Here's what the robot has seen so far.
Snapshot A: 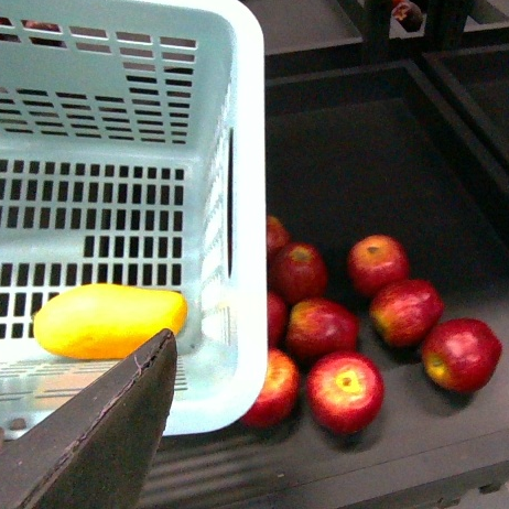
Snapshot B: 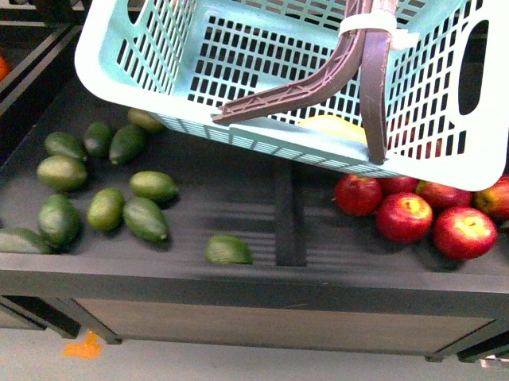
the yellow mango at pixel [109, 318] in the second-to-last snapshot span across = 6.0cm
